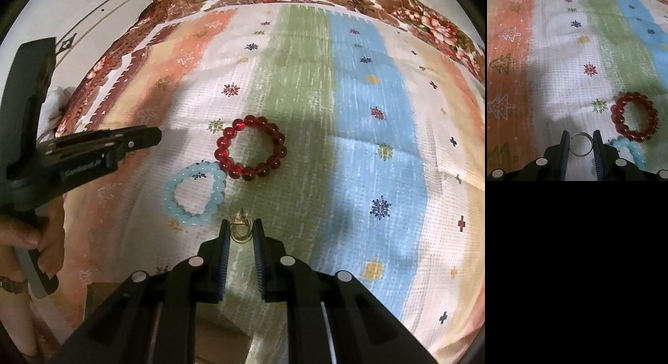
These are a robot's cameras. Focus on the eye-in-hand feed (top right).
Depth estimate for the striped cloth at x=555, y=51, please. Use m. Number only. 0.221
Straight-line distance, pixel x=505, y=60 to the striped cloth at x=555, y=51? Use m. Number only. 0.079
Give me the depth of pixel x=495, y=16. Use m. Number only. 0.248
